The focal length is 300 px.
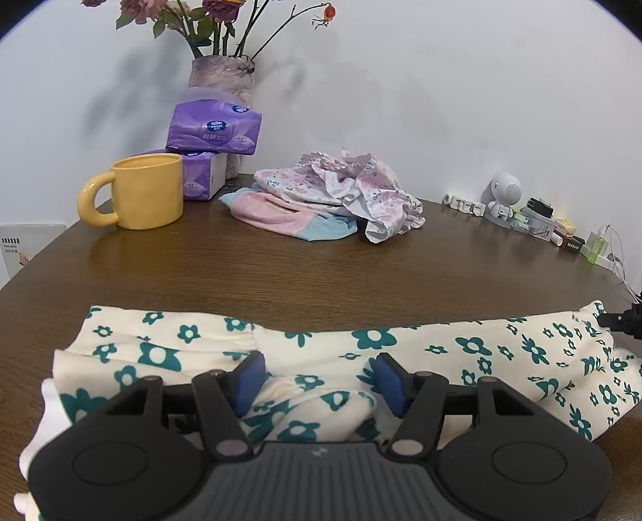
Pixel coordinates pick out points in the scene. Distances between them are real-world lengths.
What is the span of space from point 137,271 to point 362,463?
0.848 ft

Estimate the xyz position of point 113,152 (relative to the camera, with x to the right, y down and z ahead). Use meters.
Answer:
(-0.497, -0.336, 0.532)

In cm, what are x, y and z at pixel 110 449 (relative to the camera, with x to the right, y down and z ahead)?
(-4.8, 3.6, 4.8)

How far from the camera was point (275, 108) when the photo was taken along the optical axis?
0.537 meters

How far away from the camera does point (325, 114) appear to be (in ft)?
1.815

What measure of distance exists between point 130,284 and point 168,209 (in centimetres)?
13.5

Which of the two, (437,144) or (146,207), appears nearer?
(146,207)

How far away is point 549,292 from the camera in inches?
14.09

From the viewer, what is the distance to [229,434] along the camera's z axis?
0.064 m

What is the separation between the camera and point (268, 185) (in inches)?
14.76

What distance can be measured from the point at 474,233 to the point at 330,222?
325 mm

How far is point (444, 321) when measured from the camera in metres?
0.250

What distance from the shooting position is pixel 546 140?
578 millimetres

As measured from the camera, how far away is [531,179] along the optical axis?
25.51 inches

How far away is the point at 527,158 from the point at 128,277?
0.907m

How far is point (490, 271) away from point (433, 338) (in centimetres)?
24.9

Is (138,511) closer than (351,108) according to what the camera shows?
Yes

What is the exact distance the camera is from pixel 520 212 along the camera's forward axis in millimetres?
661

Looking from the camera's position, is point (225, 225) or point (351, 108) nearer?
point (225, 225)

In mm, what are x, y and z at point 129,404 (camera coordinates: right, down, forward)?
(-57, 34, 72)

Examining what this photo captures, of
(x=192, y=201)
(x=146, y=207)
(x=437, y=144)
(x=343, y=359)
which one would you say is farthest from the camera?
(x=437, y=144)

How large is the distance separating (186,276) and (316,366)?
0.154 m

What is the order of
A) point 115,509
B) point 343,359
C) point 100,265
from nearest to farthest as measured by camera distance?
point 115,509 → point 343,359 → point 100,265
